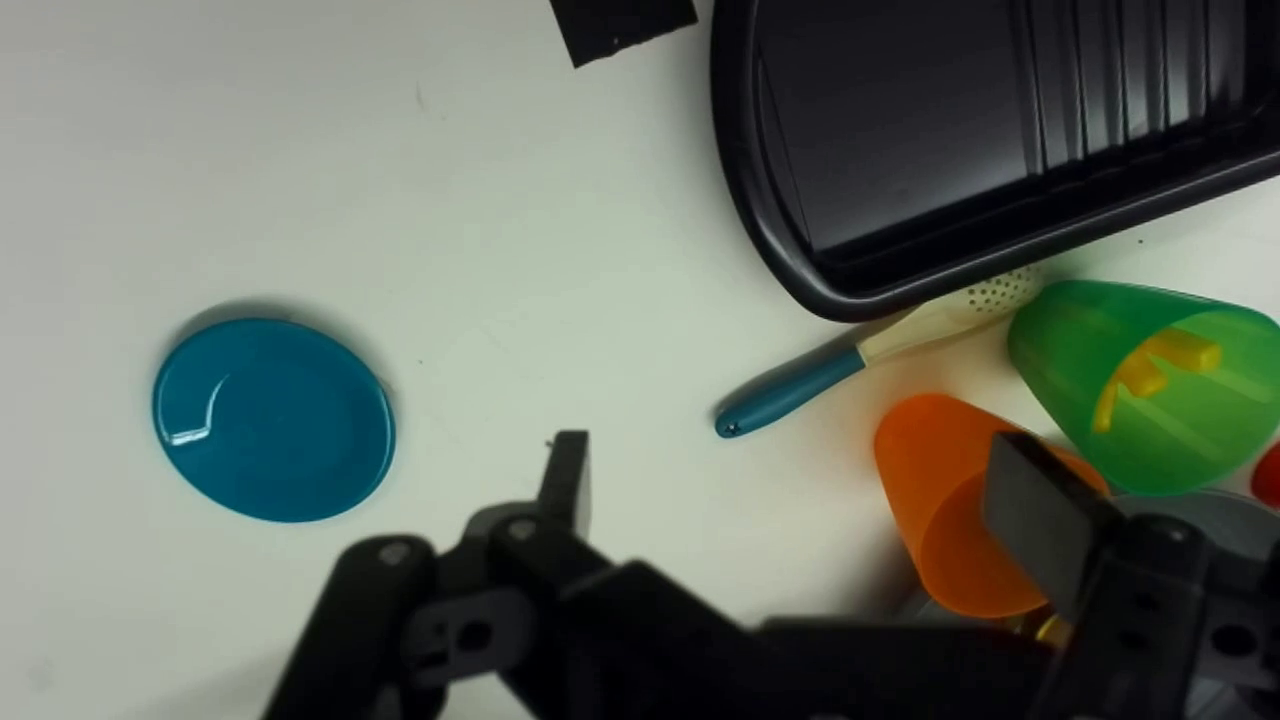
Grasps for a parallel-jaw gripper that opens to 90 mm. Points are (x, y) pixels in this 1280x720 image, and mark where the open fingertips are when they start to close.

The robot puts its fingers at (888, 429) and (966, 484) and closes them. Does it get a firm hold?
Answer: Yes

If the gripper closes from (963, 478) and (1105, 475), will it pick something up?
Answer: No

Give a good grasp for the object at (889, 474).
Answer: [[845, 469], [994, 468]]

